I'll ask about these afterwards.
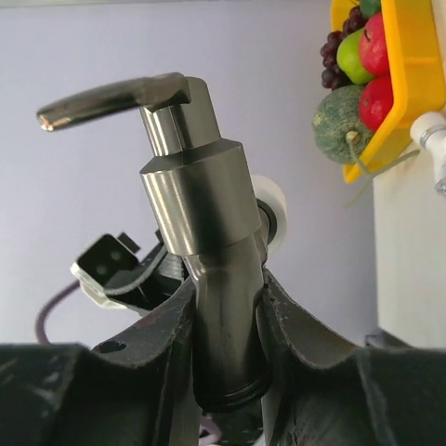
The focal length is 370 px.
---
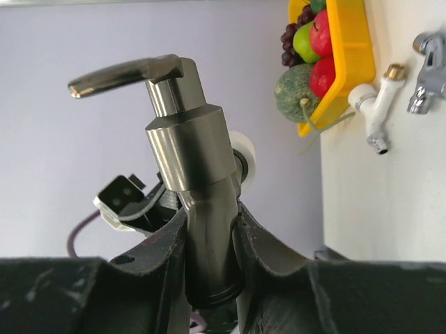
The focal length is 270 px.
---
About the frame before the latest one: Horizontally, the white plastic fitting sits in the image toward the right.
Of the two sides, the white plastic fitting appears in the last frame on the right.
